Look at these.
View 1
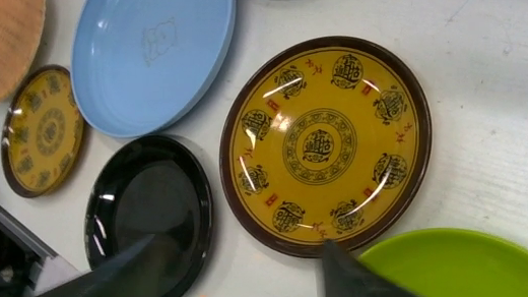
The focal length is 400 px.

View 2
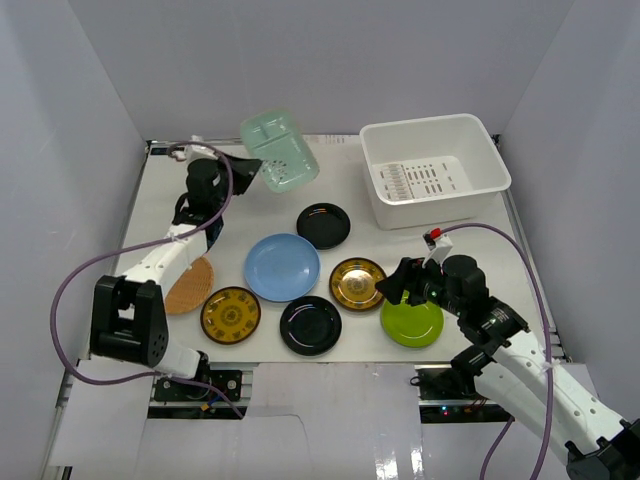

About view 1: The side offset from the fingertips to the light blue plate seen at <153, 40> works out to 9.5 centimetres left.
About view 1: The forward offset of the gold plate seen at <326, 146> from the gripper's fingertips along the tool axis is 12.4 centimetres.
